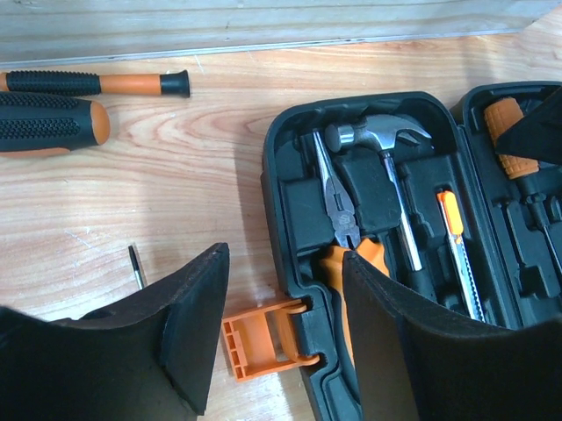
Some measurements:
If you compare how far the orange latch at (247, 333) and the black tool case at (422, 168) are from the gripper's fingertips, which one is closer? the orange latch
If the gripper stays where it is, which is farther from its fingertips, the orange ribbed handle at (502, 114) or the hammer at (378, 132)? the orange ribbed handle
